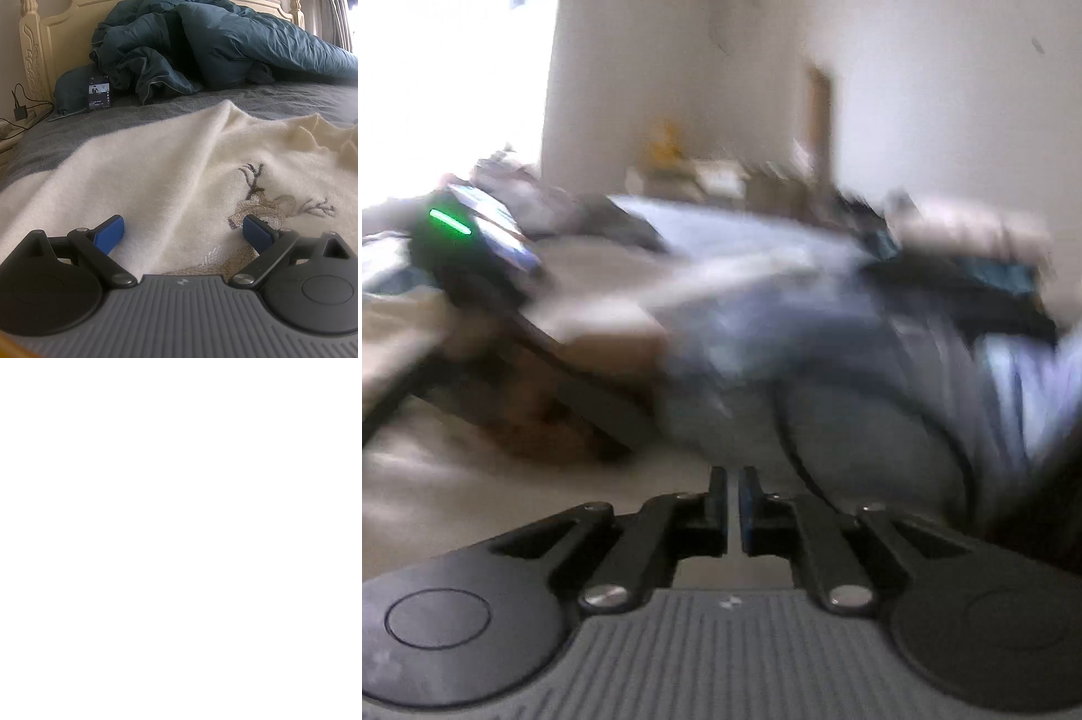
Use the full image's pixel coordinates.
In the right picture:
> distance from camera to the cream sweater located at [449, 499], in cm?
17.4 centimeters
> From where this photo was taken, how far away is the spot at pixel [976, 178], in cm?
140.2 centimeters
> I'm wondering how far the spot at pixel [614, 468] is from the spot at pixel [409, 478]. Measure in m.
0.126 meters
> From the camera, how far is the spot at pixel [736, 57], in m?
2.106 meters
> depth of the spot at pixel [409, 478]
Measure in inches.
7.0 inches
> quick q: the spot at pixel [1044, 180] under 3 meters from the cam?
yes
